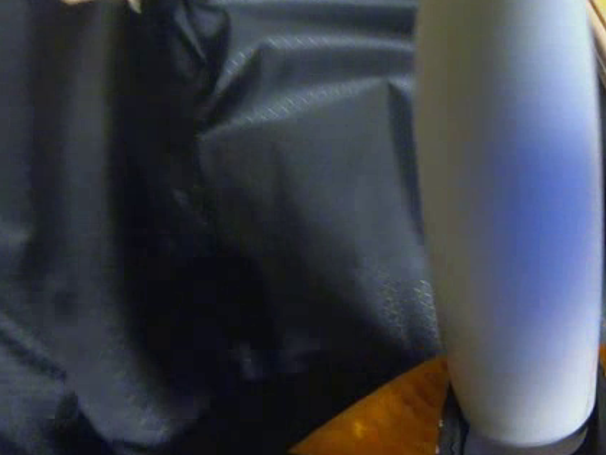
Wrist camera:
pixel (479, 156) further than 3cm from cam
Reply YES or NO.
YES.
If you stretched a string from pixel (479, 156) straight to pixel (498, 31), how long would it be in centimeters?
Approx. 2.1cm.
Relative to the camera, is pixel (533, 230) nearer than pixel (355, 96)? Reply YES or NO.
YES.
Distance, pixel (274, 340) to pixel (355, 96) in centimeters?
Approx. 12.2cm.
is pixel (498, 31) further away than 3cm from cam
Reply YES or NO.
YES.
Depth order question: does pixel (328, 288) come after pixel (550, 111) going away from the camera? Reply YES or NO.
YES.
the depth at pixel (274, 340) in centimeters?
Approx. 17.6cm.
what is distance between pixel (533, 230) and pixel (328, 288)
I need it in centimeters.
Approx. 12.5cm.
